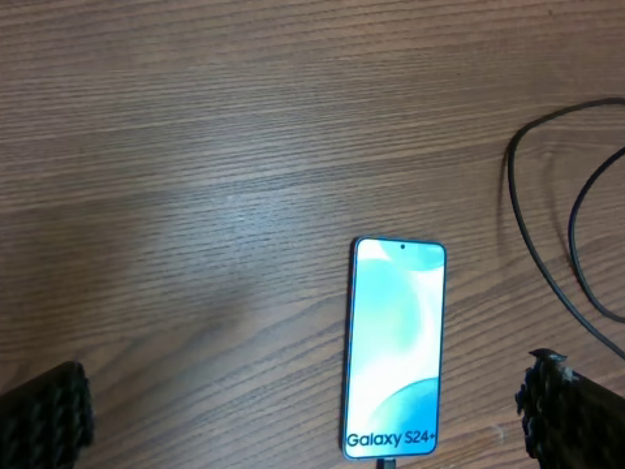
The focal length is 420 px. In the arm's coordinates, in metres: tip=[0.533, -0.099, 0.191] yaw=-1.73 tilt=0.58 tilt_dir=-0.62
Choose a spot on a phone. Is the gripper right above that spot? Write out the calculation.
Phone: pixel (399, 267)
Spot straight below the gripper: (209, 302)
Offset right in the picture ≈ 0.135 m
Offset up in the picture ≈ 0.024 m
Picture right, in the arm's axes = (cos(yaw), sin(yaw)) = (cos(-1.73), sin(-1.73)) = (-0.159, -0.987)
Picture up, in the arm's axes = (-sin(yaw), cos(yaw)) = (0.987, -0.159)
Move = offset right × picture right + offset up × picture up = 0.135 × (-0.159, -0.987) + 0.024 × (0.987, -0.159) = (0.002, -0.137) m
New position = tip + move = (0.533, -0.099) + (0.002, -0.137) = (0.535, -0.236) m
Distance to move = √(0.002² + (-0.137)²) = 0.137 m
Lined up (within 0.02 m)? 0.137 ≥ 0.02, so no
